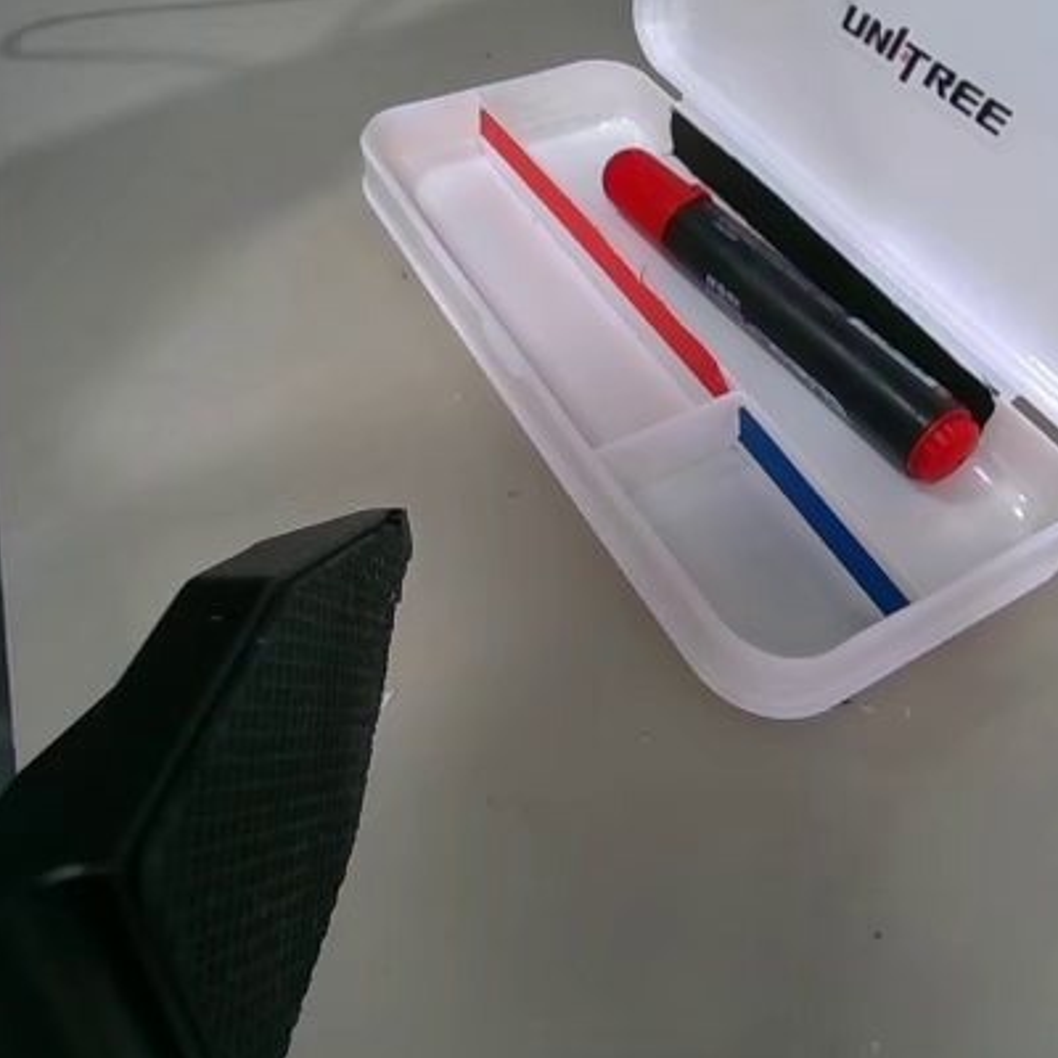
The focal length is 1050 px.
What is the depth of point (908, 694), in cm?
20.7
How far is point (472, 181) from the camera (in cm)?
30.8
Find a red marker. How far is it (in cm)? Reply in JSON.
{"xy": [905, 413], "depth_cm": 23.8}
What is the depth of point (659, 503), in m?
0.24
